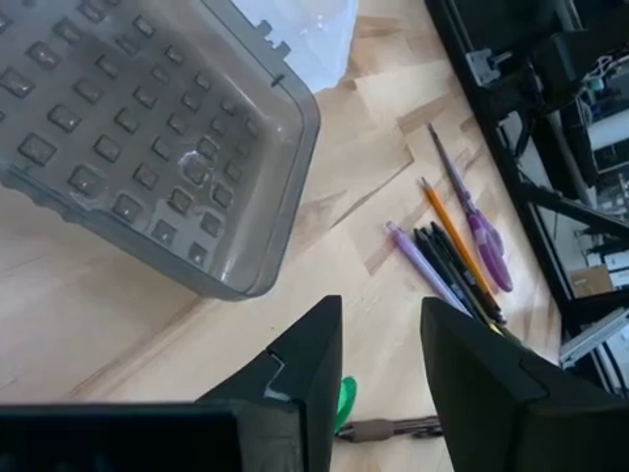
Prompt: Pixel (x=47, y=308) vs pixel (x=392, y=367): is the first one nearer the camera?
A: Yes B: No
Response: A

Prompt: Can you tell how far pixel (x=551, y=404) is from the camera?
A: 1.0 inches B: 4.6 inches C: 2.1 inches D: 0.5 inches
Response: C

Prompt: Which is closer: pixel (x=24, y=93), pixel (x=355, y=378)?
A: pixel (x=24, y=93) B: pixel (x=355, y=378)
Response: A

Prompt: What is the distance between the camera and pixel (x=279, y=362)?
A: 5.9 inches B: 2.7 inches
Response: B

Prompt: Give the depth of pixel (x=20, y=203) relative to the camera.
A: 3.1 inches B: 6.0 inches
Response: B

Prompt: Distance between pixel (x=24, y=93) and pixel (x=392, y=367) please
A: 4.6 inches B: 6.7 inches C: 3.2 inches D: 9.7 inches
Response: D

